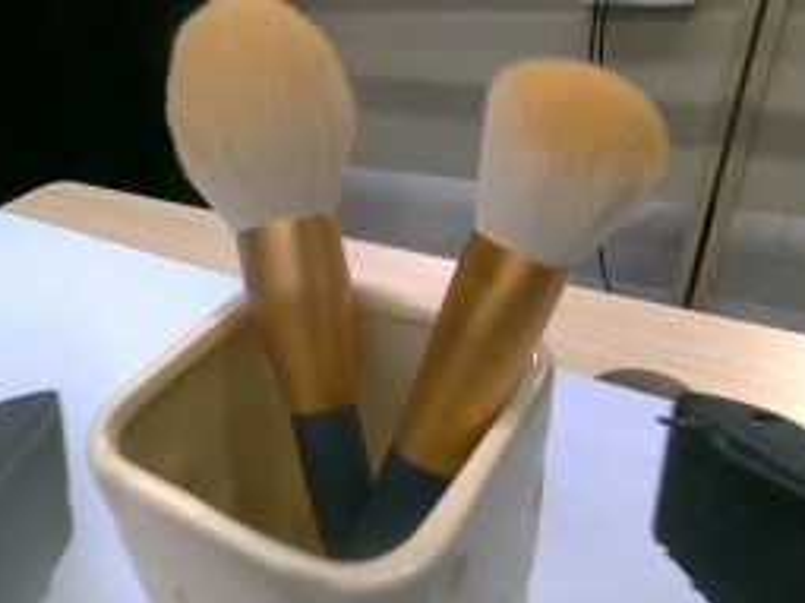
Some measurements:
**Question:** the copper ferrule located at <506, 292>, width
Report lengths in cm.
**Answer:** about 1.8 cm

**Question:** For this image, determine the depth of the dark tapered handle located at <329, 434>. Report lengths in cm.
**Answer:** about 16.5 cm

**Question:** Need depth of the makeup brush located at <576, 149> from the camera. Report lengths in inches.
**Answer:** about 4.2 in

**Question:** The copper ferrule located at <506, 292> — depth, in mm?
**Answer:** about 122 mm

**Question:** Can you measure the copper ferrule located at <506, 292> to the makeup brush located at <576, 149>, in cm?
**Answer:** about 2.6 cm

